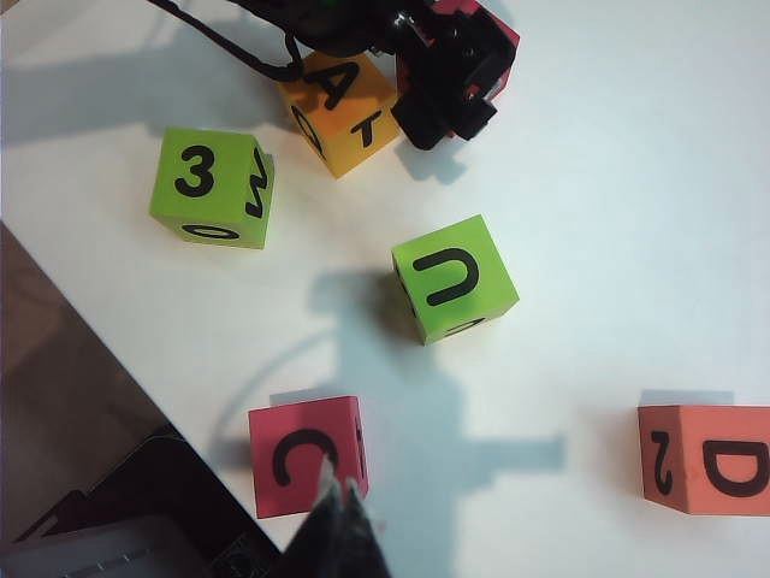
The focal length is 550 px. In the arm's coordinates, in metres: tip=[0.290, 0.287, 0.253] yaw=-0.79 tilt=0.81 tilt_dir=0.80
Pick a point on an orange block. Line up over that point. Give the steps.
Orange block: pixel (704, 452)
Going straight down, the gripper lands at: (385, 454)
Gap right in the picture ≈ 0.153 m
Gap up in the picture ≈ 0.007 m
Picture right, in the arm's axes = (cos(yaw), sin(yaw)) = (cos(-0.79), sin(-0.79)) = (0.704, -0.710)
Picture up, in the arm's axes = (-sin(yaw), cos(yaw)) = (0.710, 0.704)
Move = gap right * picture right + gap up * picture up = 0.153 * (0.704, -0.710) + 0.007 * (0.710, 0.704) = (0.113, -0.104) m
Target = tip + move = (0.290, 0.287) + (0.113, -0.104) = (0.403, 0.183) m
Distance to move = sqrt(0.113^2 + (-0.104)^2) = 0.154 m
Already lined up (within 0.02 m)? 0.154 >= 0.02, so no
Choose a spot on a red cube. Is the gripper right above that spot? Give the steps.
Red cube: pixel (292, 434)
Going straight down, the gripper lands at: (385, 454)
Gap right in the picture ≈ -0.043 m
Gap up in the picture ≈ 0.010 m
Picture right, in the arm's axes = (cos(yaw), sin(yaw)) = (cos(-0.79), sin(-0.79)) = (0.704, -0.710)
Picture up, in the arm's axes = (-sin(yaw), cos(yaw)) = (0.710, 0.704)
Move = gap right * picture right + gap up * picture up = -0.043 * (0.704, -0.710) + 0.010 * (0.710, 0.704) = (-0.023, 0.038) m
Target = tip + move = (0.290, 0.287) + (-0.023, 0.038) = (0.267, 0.325) m
Distance to move = sqrt((-0.023)^2 + 0.038^2) = 0.044 m
Lined up (within 0.02 m)? 0.044 >= 0.02, so no
